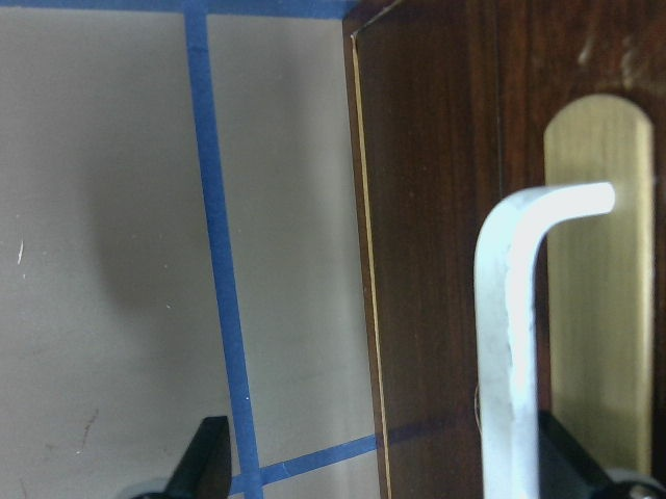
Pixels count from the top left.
> Order the bent metal handle at pixel (510, 312) and point (467, 429) by distance to the camera: which is closest? Answer in JSON.
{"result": "bent metal handle at pixel (510, 312)"}
> Which is farther out, point (365, 306) or point (468, 128)? Answer in JSON.
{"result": "point (365, 306)"}
> Estimate depth: point (384, 260). Measure in centimetres. Answer in JSON.
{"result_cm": 24.1}
